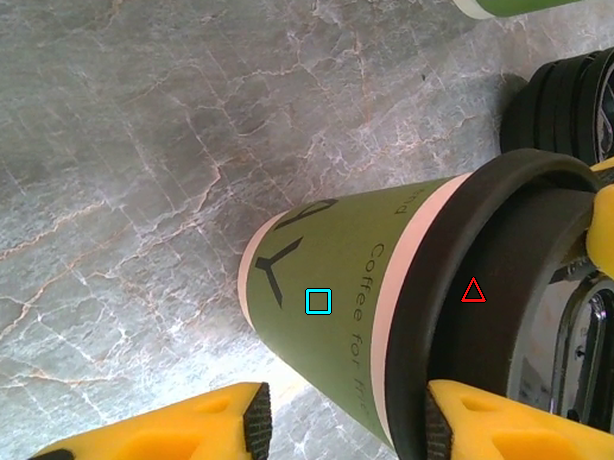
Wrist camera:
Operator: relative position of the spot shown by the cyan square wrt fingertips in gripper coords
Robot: 0.6 centimetres left / 0.3 centimetres up / 3.1 centimetres forward
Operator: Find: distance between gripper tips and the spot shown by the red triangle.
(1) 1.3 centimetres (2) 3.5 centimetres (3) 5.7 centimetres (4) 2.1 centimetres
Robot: (2)
